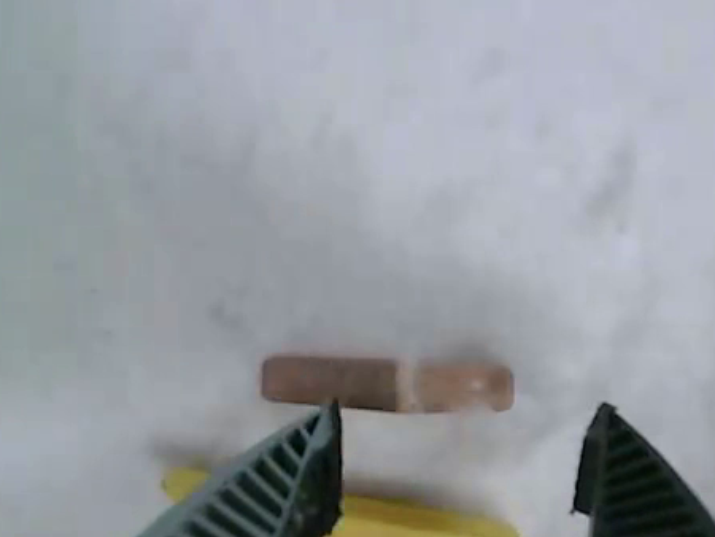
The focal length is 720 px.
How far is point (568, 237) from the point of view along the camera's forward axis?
5.19 inches

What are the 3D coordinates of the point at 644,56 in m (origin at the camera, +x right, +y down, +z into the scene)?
(0.051, -0.038, 0.129)

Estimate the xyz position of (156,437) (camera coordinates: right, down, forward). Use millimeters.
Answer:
(-38, 32, 135)

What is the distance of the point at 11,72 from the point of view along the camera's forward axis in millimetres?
129

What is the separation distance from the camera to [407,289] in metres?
0.133

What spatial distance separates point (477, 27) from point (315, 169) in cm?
3.8

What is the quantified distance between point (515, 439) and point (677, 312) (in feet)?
0.127

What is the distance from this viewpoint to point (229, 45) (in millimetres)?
128

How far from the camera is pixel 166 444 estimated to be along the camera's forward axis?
13.5 centimetres

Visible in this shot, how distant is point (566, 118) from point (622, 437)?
58mm

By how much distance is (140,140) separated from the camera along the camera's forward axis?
130mm

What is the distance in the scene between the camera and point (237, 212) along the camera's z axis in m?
0.131

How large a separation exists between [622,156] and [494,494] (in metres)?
0.068

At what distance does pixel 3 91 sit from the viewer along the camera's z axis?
0.423ft

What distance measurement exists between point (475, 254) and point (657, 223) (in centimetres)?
3.4

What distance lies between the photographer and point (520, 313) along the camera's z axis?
0.133 metres

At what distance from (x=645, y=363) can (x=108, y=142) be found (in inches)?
4.20

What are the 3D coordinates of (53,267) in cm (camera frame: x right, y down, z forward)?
(-5.5, 0.0, 13.2)
